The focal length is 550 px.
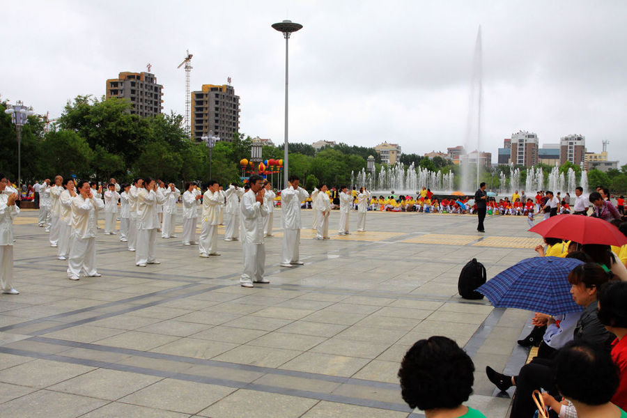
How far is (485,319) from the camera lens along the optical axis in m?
7.15

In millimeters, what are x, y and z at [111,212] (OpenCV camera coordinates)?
(-6871, 106, 18531)

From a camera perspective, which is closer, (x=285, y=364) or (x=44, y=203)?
(x=285, y=364)

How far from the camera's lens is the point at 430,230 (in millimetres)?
20672

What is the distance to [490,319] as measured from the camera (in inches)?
282

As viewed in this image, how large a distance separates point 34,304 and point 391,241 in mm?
11024

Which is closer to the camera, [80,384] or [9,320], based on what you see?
[80,384]

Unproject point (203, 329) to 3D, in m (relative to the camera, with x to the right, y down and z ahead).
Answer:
(-1.32, 1.45, 6.53)

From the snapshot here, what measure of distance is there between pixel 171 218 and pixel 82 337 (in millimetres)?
12149

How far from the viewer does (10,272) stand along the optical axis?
336 inches

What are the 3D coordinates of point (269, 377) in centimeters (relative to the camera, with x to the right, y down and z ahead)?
(-39, 153, 493)

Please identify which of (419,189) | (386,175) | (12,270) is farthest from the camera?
(386,175)

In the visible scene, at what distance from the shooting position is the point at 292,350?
18.8 feet

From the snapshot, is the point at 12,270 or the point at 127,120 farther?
the point at 127,120

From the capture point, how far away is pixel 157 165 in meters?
45.4

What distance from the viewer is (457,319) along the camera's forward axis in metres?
7.09

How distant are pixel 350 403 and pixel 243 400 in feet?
2.82

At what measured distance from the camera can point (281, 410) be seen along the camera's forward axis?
4.21 meters

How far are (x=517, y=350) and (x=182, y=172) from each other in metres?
49.6

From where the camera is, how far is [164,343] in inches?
234

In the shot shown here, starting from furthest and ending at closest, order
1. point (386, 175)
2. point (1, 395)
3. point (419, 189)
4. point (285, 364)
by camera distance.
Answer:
1. point (386, 175)
2. point (419, 189)
3. point (285, 364)
4. point (1, 395)

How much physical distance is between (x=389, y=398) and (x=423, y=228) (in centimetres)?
1761

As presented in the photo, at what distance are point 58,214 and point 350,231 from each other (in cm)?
1004
